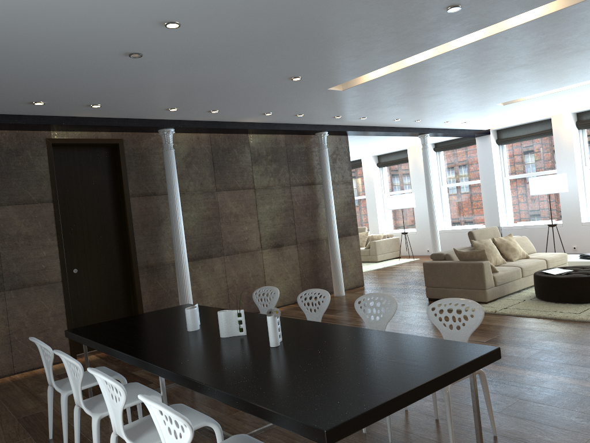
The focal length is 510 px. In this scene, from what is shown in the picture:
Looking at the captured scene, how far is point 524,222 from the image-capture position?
12055mm

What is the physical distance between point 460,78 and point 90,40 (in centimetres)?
451

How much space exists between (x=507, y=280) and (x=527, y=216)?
17.9ft

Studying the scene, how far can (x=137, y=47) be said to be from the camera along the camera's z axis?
4.13 metres

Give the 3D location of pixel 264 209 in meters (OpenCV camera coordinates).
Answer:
(-0.50, -0.20, 8.44)

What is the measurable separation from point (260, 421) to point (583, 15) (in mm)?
4458

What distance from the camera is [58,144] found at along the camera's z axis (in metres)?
6.57

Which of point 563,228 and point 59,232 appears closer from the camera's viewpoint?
point 59,232

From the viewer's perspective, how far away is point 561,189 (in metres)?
10.0

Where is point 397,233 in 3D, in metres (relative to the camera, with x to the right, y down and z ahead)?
(2.95, 0.34, 14.66)

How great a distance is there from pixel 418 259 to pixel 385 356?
10917mm

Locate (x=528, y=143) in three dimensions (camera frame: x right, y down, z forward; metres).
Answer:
(5.43, -1.82, 11.88)

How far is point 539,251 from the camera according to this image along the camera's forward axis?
1155cm

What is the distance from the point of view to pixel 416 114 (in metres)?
8.83

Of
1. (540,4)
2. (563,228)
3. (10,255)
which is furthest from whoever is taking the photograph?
(563,228)

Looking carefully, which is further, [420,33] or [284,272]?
[284,272]

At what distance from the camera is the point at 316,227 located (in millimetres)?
9132

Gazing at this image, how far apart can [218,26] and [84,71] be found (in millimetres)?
1479

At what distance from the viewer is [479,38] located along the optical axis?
4.97m

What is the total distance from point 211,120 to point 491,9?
14.0 ft

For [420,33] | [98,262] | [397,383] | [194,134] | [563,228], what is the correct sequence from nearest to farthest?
[397,383] < [420,33] < [98,262] < [194,134] < [563,228]

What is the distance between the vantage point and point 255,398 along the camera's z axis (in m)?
2.23

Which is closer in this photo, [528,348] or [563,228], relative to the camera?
[528,348]
